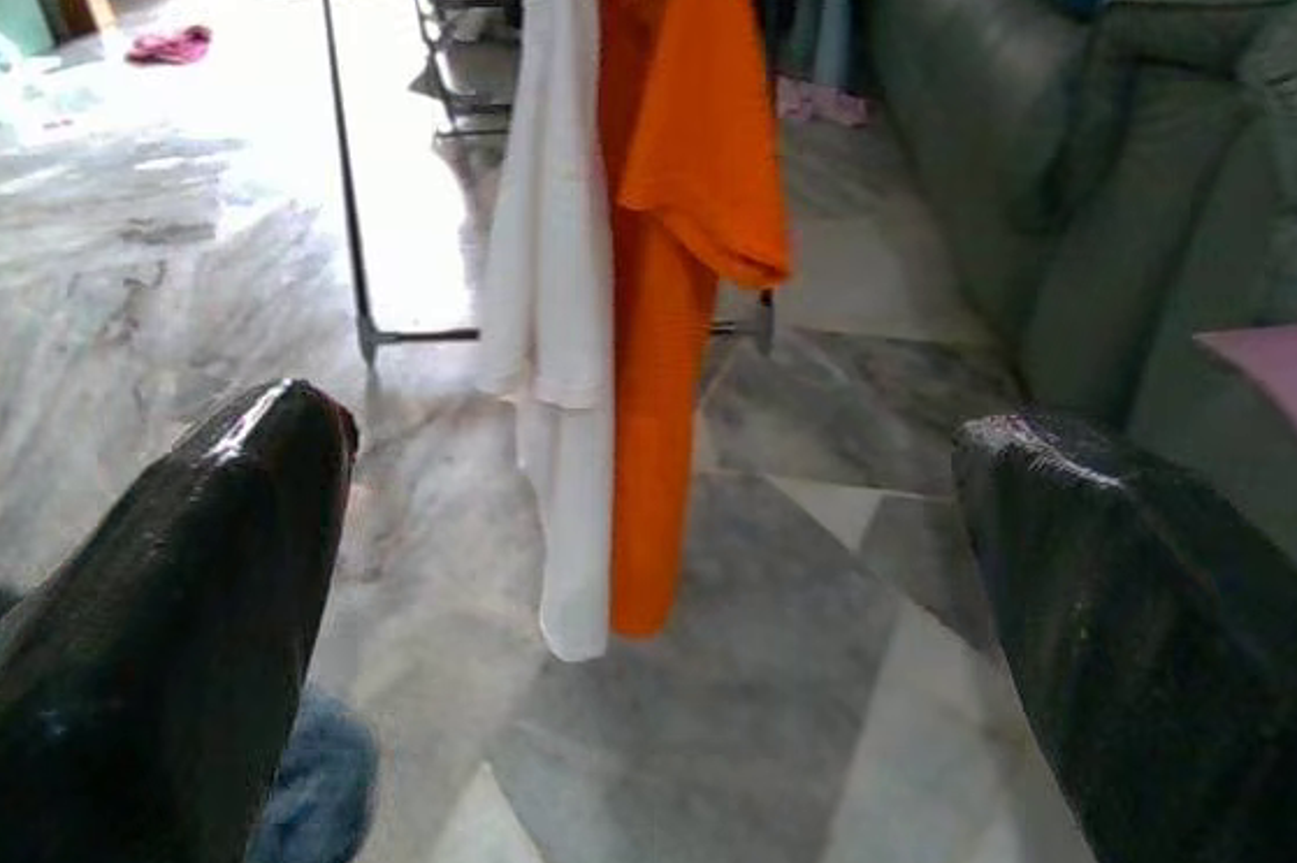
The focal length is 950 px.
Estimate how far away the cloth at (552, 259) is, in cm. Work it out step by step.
Real size: about 8.8 cm
Opposite edges: (488, 259), (609, 259)
Size in pixels = 609 - 488 = 121 px
Distance = focal length * real size / size in pixels = 950 * 8.8 / 121 = 69.1 cm
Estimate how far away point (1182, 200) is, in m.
0.829
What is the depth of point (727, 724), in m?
0.878
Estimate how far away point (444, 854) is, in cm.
81.4
